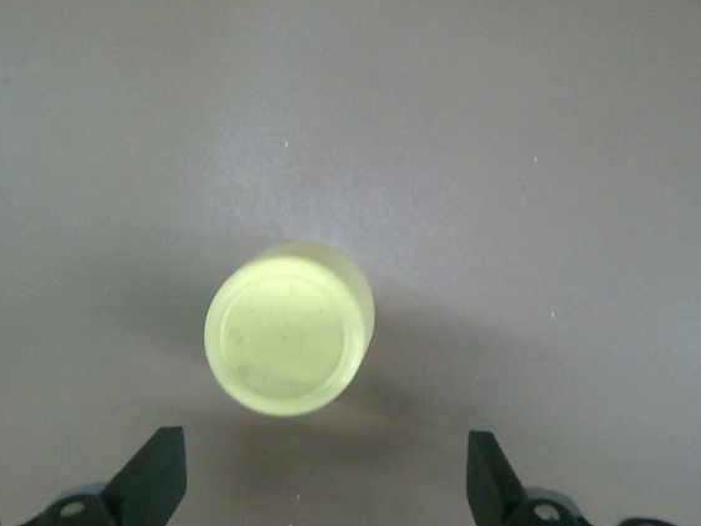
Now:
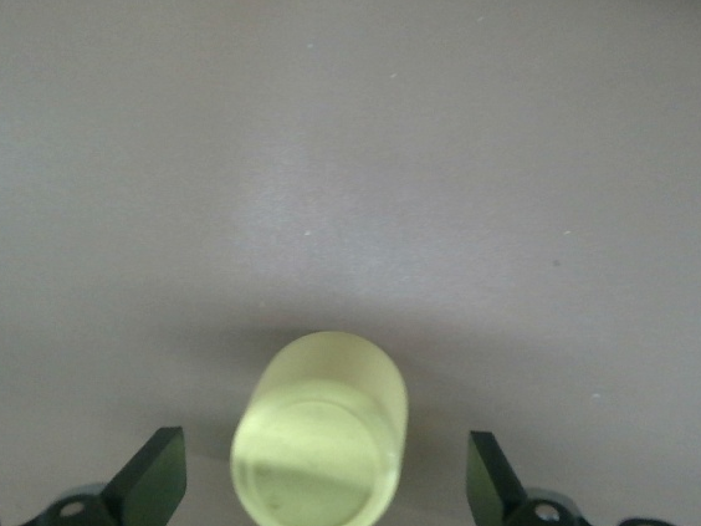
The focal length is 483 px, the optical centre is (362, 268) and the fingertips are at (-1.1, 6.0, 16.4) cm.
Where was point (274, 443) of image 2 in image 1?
[246, 313]
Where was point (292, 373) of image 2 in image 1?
[267, 260]
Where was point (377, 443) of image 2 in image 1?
[346, 317]
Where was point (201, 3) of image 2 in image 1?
out of view
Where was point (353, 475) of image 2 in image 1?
[322, 347]
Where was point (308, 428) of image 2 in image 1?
[281, 302]
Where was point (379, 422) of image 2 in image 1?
[349, 299]
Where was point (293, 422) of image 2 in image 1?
[266, 295]
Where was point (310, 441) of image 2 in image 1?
[281, 313]
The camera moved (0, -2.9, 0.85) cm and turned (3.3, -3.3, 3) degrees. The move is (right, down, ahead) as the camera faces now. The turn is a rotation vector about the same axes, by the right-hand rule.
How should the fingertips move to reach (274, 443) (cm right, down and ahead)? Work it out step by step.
Match in image 1: (246, 313)
Lens distortion: small
Corrected for the turn = (246, 313) rotated by (-3.3, 3.3, -3) degrees = (278, 346)
Parallax in y = 346 - 443 = -97 px
Pixels from centre = 346 - 268 = 78 px
Depth = (focal length * move down - pixels from centre * move ahead) / parallax = (483 * (-2.9) - 78 * 0.85) / (-97) = (-1400.7 - 66.3) / (-97) = -1467 / (-97) = 15.1 cm
Right of the camera = (x - centre x) * depth / focal length = (274 - 362) * 15.1 / 483 = -2.8 cm
Down from the camera = (y - centre y) * depth / focal length = (443 - 268) * 15.1 / 483 = 5.5 cm
Offset = (right, down, depth) - fingertips = (-2.8, 5.5, 15.1) - (-1.1, 6.0, 16.4) = (-1.7, -0.5, -1.3) cm
Would closing now pinch that exact spot? yes
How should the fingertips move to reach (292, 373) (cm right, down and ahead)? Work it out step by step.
Match in image 1: (267, 260)
Lens distortion: small
Corrected for the turn = (267, 260) rotated by (-3.3, 3.3, -3) degrees = (296, 292)
Parallax in y = 292 - 373 = -81 px
Pixels from centre = 292 - 268 = 24 px
Depth = (focal length * move down - pixels from centre * move ahead) / parallax = (483 * (-2.9) - 24 * 0.85) / (-81) = (-1400.7 - 20.4) / (-81) = -1421.1 / (-81) = 17.5 cm
Right of the camera = (x - centre x) * depth / focal length = (292 - 362) * 17.5 / 483 = -2.5 cm
Down from the camera = (y - centre y) * depth / focal length = (373 - 268) * 17.5 / 483 = 3.8 cm
Offset = (right, down, depth) - fingertips = (-2.5, 3.8, 17.5) - (-1.1, 6.0, 16.4) = (-1.4, -2.2, 1.1) cm
Would closing now pinch that exact spot? no
